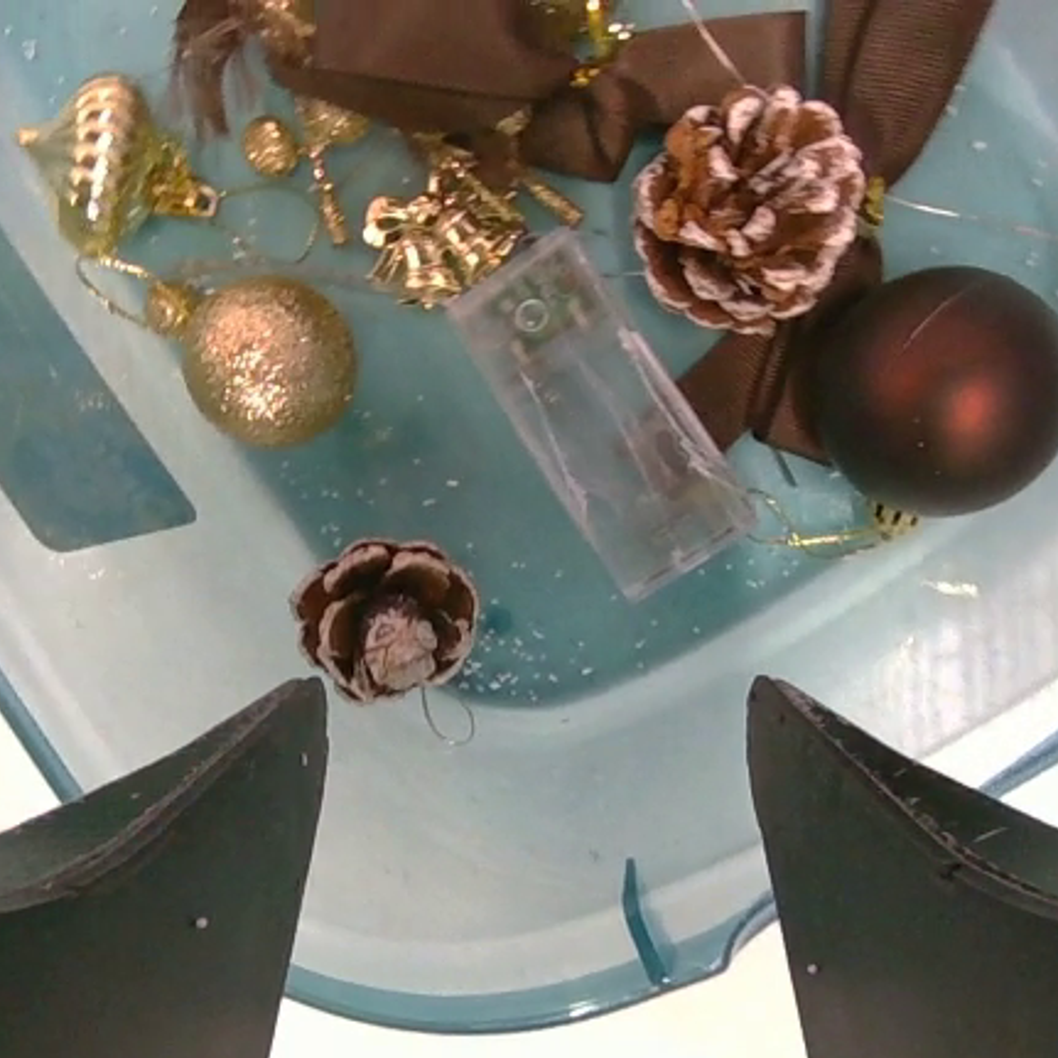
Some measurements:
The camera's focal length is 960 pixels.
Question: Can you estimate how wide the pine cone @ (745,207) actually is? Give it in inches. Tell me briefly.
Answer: 1.6 in or so.

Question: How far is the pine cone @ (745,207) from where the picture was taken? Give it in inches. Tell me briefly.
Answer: Maybe 7.2 in.

